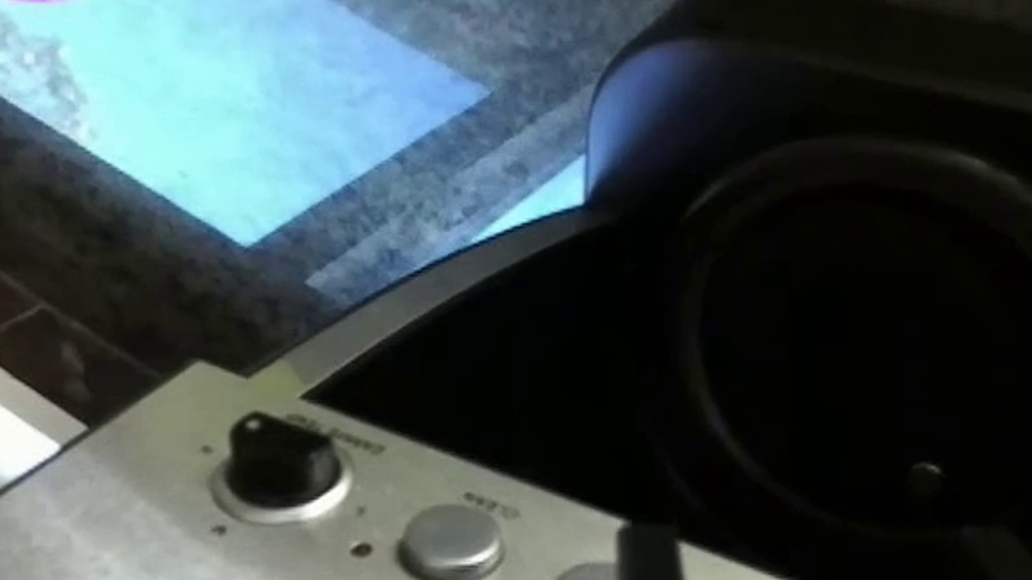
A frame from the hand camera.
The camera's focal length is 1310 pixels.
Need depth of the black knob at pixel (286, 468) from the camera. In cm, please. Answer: 19.6 centimetres
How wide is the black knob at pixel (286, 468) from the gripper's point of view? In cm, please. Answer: 1.7 centimetres
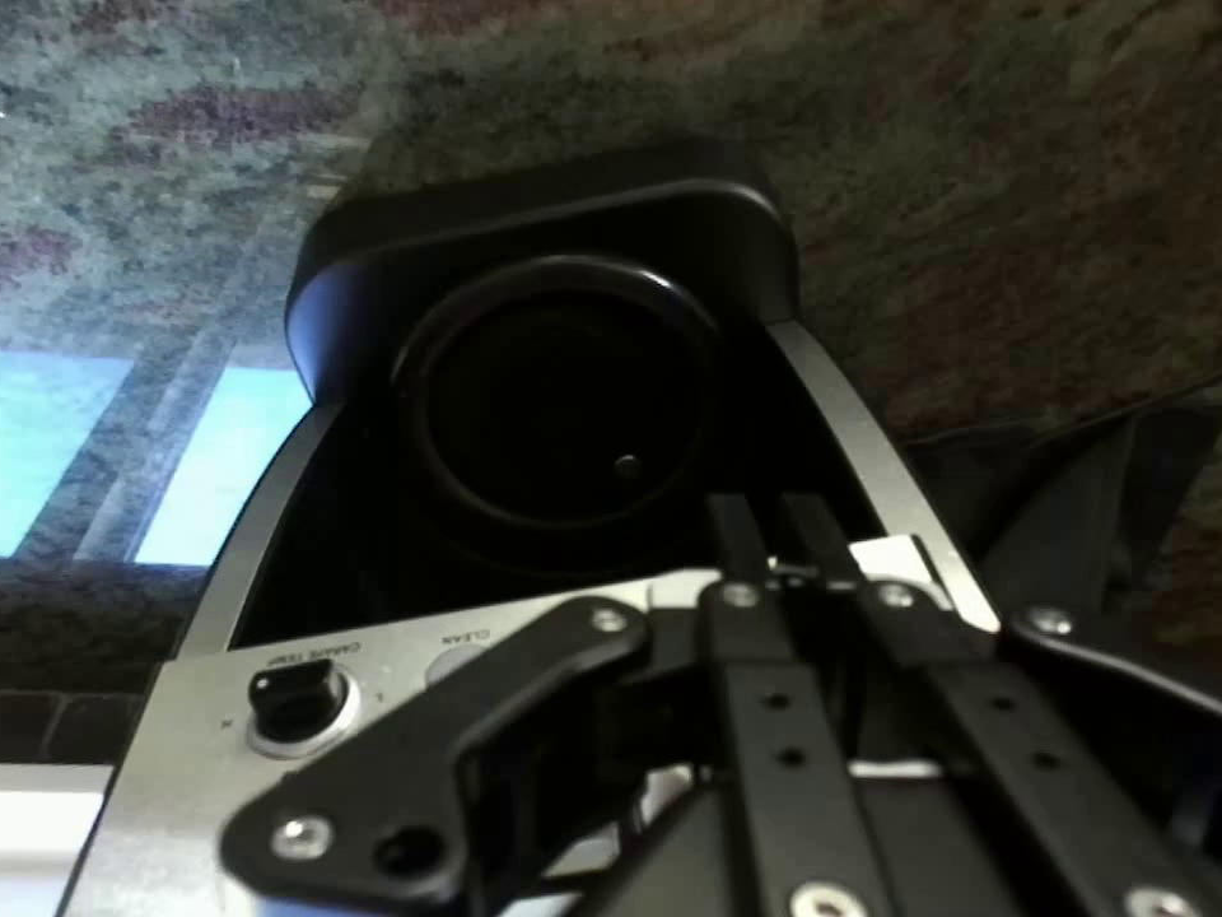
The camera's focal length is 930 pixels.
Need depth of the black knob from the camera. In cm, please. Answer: 18.3 centimetres
